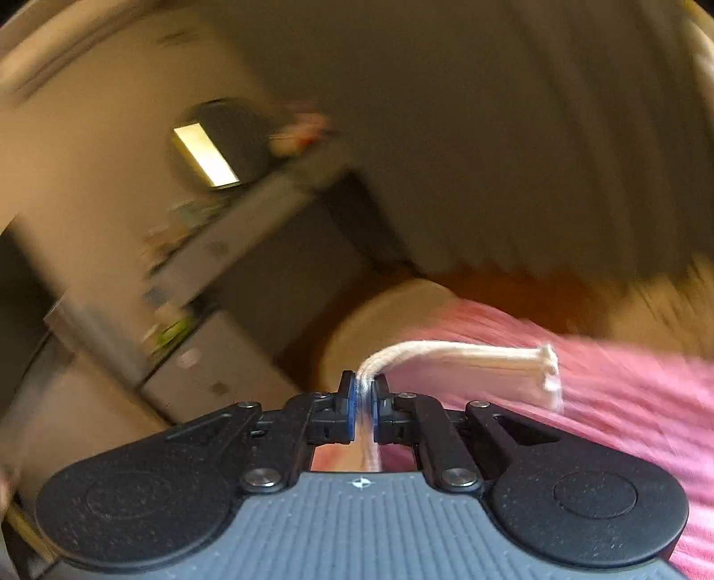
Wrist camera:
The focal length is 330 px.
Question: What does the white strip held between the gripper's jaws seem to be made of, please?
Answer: Woven fabric or cord

Question: What depth does the camera see the bedspread at pixel (x=625, y=401) at? Reply in plain English.
Answer: I'd estimate 157 millimetres.

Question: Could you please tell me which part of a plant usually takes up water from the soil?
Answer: The roots usually take up water from the soil.

Question: How far back from the lens is the spot at (x=189, y=407)? Reply in plain English.
Answer: 982 millimetres, roughly.

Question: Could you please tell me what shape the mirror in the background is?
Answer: The mirror is round.

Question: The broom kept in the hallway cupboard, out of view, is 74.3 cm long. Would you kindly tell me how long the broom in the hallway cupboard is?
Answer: The broom is 74.3 cm long.

Question: Estimate the distance from the camera to the spot at (x=475, y=45). Reply in plain English.
Answer: 538 millimetres from the camera.

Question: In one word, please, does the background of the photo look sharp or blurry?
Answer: Blurry

